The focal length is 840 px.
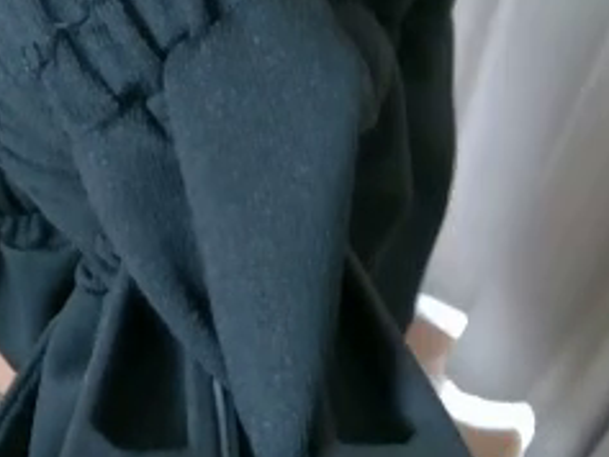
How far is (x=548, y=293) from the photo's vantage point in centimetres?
116.2

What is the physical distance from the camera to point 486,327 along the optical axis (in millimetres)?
1253

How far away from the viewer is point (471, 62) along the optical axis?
1.156m

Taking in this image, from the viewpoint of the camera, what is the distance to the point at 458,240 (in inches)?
52.75

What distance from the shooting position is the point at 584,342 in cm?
115.1

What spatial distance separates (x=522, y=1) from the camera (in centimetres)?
103.3

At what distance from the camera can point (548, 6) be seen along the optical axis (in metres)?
0.996

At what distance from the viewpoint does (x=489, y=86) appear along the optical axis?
1.149 m

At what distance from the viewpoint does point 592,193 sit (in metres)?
1.026
